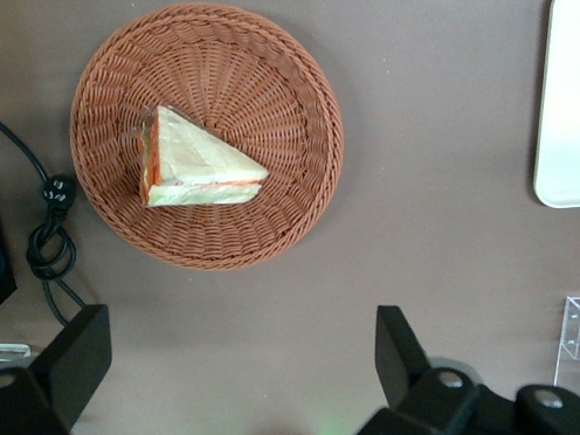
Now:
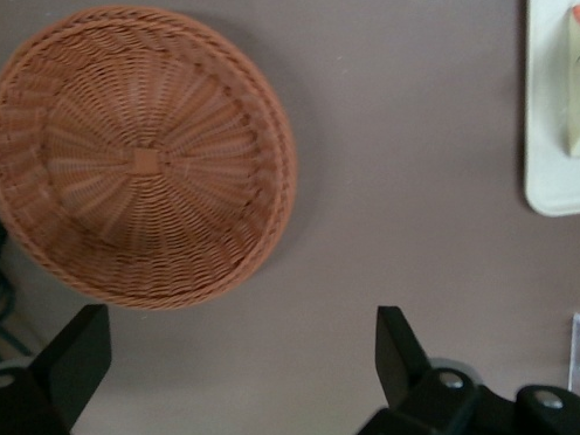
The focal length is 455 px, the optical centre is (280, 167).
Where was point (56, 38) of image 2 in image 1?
[148, 27]
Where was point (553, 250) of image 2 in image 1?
[554, 239]
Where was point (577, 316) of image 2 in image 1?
[569, 298]
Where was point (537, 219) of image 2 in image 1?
[542, 210]
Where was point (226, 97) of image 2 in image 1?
[284, 87]
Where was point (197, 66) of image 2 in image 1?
[261, 58]
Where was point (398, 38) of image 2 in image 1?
[436, 46]
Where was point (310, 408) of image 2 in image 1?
[330, 368]
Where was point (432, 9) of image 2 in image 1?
[467, 23]
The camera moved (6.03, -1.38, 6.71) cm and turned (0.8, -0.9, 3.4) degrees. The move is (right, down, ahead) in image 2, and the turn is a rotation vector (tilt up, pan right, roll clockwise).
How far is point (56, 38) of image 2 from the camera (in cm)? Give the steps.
Match in image 1: (148, 27)
Lens distortion: small
Without the rotation = (148, 27) rotated by (-0.8, 0.9, -3.4) degrees = (148, 42)
Disparity in x = 148 - 56 = 92 px
Pixels from centre = 148 - 280 = -132 px
Depth = (focal length × move right - pixels from centre × move ahead) / disparity = (455 × 6.03 - (-132) × 6.71) / 92 = (2743.65 - (-885.72)) / 92 = 3629.37 / 92 = 39.4 cm
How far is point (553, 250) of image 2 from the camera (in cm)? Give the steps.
Match in image 1: (554, 239)
Lens distortion: small
Without the rotation = (554, 239) rotated by (-0.8, 0.9, -3.4) degrees = (568, 229)
Disparity in y = 229 - 250 = -21 px
Pixels from centre = 229 - 167 = 62 px
Depth = (focal length × move down - pixels from centre × move ahead) / disparity = (455 × (-1.38) - 62 × 6.71) / (-21) = (-627.9 - 416.02) / (-21) = -1043.92 / (-21) = 49.7 cm
